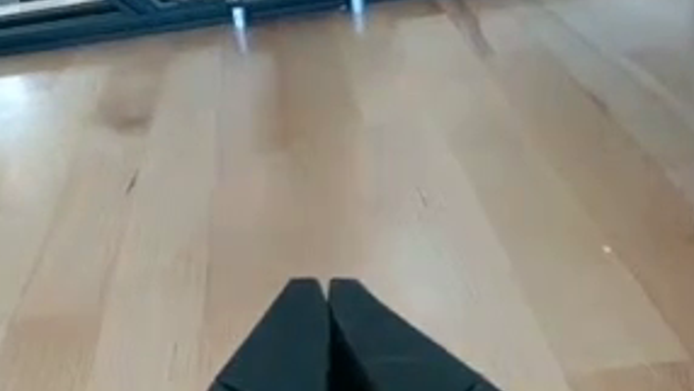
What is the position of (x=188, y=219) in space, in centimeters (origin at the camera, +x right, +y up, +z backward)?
(-8.8, -1.3, -42.6)

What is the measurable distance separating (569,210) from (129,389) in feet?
0.753

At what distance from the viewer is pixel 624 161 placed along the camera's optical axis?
0.440 m

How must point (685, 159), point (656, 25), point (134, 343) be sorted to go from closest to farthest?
point (134, 343) → point (685, 159) → point (656, 25)

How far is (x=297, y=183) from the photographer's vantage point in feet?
1.479

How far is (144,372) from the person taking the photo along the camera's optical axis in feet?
1.056

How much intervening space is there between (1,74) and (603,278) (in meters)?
0.544

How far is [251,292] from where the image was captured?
1.198 feet

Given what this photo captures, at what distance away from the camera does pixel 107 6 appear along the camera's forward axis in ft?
2.405

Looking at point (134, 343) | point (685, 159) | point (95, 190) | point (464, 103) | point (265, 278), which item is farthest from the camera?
point (464, 103)

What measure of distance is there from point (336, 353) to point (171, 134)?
45.8 centimetres

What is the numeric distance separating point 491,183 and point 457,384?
363mm

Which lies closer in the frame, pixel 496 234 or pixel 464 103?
pixel 496 234

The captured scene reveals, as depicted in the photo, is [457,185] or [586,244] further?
[457,185]

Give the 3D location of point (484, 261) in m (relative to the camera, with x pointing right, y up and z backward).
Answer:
(0.062, -0.030, -0.372)

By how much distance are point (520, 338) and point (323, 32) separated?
1.340 ft

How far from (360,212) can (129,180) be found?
0.151 meters

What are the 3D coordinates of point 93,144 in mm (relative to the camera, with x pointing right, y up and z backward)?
(-175, 35, -523)

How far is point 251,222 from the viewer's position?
16.47 inches

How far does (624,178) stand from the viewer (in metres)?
0.425

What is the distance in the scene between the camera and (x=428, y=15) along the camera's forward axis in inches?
26.75

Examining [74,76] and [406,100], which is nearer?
[406,100]

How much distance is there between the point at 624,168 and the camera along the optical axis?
0.433 meters
